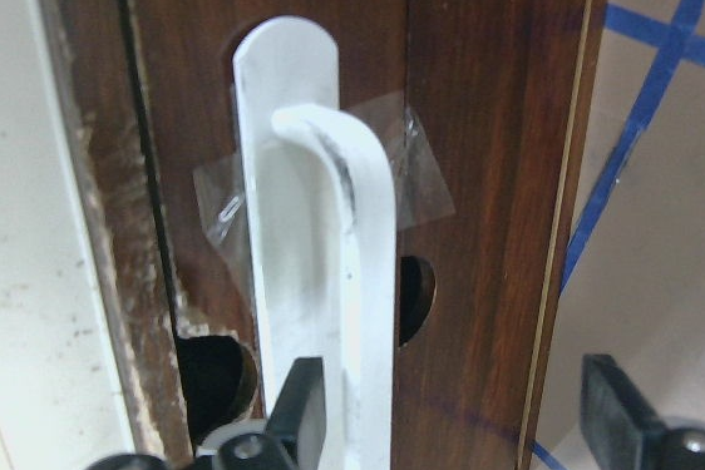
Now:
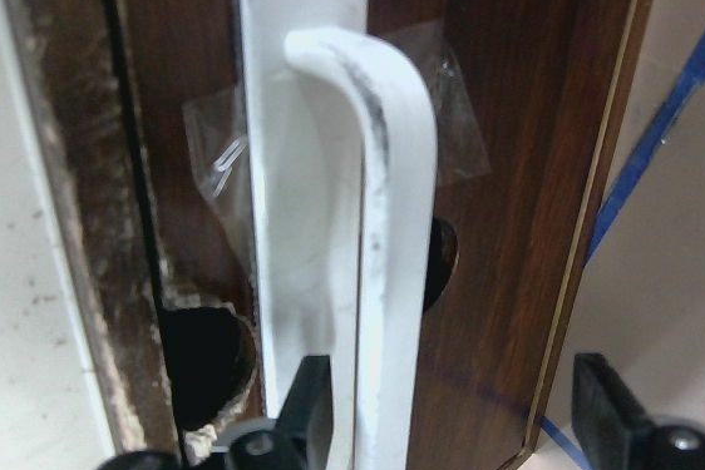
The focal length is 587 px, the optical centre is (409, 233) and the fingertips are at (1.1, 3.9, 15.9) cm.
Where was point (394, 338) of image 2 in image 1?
[371, 354]
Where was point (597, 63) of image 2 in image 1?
[552, 115]
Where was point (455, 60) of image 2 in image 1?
[419, 122]
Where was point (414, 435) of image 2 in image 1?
[406, 455]
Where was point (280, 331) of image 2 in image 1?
[277, 355]
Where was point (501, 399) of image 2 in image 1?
[489, 423]
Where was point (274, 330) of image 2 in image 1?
[271, 354]
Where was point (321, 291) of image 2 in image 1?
[311, 320]
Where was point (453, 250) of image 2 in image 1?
[432, 283]
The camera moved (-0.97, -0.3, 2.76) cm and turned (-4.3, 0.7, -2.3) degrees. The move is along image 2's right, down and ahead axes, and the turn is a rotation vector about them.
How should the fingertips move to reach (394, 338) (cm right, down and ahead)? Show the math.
Match in image 1: (371, 354)
Lens distortion: small
With the camera's turn undone = (371, 354) rotated by (4.3, -0.7, 2.3) degrees = (360, 307)
Parallax in x = 360 − 394 = -34 px
Pixels from centre = 360 − 409 = -49 px
Depth = (focal length × move right − pixels from centre × move ahead) ÷ parallax = (587 × (-0.97) − (-49) × 2.76) ÷ (-34) = (-569.39 − (-135.24)) ÷ (-34) = -434.15 ÷ (-34) = 12.8 cm
Right of the camera = (x − centre x) × depth ÷ focal length = (394 − 409) × 12.8 ÷ 587 = -0.3 cm
Down from the camera = (y − centre y) × depth ÷ focal length = (338 − 233) × 12.8 ÷ 587 = 2.3 cm
From the fingertips = (right, down, depth) − fingertips = (-0.3, 2.3, 12.8) − (1.1, 3.9, 15.9) = (-1.4, -1.6, -3.1) cm
If I closed now, would that point be between the fingertips? no
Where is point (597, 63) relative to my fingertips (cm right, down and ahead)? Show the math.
Match in image 1: (552, 115)
Lens distortion: small
With the camera's turn undone = (552, 115) rotated by (4.3, -0.7, 2.3) degrees = (552, 75)
Parallax in x = 552 − 597 = -45 px
Pixels from centre = 552 − 409 = 143 px
Depth = (focal length × move right − pixels from centre × move ahead) ÷ parallax = (587 × (-0.97) − 143 × 2.76) ÷ (-45) = (-569.39 − 394.68) ÷ (-45) = -964.07 ÷ (-45) = 21.4 cm
Right of the camera = (x − centre x) × depth ÷ focal length = (597 − 409) × 21.4 ÷ 587 = 6.9 cm
Down from the camera = (y − centre y) × depth ÷ focal length = (63 − 233) × 21.4 ÷ 587 = -6.2 cm
From the fingertips = (right, down, depth) − fingertips = (6.9, -6.2, 21.4) − (1.1, 3.9, 15.9) = (5.8, -10.1, 5.5) cm
If I closed now, would that point be between the fingertips? no
